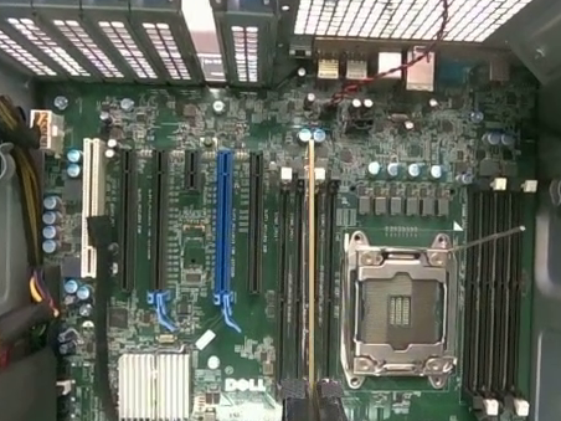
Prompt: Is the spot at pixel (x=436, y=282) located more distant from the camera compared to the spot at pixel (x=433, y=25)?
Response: yes

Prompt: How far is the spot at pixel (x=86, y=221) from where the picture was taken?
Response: 0.297 meters

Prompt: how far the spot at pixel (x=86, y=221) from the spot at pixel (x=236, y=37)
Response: 0.144 meters

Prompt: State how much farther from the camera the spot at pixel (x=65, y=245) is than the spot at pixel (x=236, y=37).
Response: 0.072 meters

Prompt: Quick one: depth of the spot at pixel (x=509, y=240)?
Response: 0.323 meters

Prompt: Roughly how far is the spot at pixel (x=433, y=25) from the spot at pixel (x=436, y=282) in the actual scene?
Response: 0.157 meters

